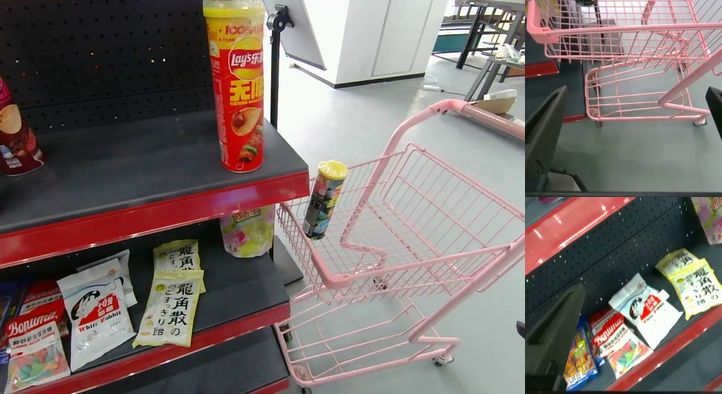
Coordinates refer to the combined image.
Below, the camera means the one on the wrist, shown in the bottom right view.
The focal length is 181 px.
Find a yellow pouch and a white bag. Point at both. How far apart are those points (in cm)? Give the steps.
Yellow pouch: pixel (693, 281), depth ≈ 56.7 cm
White bag: pixel (647, 309), depth ≈ 55.7 cm
Gap across the image ≈ 16.5 cm
Depth gap = 56.7 - 55.7 = 1.0 cm
Total distance = √(gap across the image² + depth gap²) = √(16.5² + 1.0²) = 16.5 cm
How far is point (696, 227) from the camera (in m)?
0.692
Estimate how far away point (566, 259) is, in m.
0.557
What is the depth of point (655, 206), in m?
0.585
